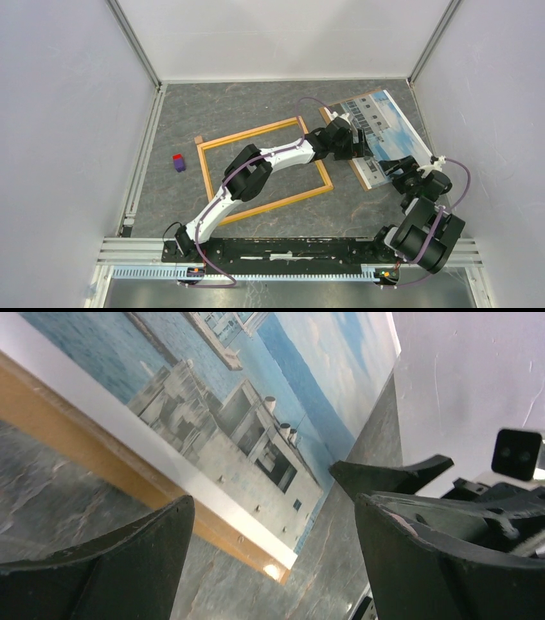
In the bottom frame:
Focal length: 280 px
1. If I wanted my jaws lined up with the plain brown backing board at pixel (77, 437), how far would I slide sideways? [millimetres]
Left 84 millimetres.
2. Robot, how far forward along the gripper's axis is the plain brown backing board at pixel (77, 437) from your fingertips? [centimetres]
0.5 centimetres.
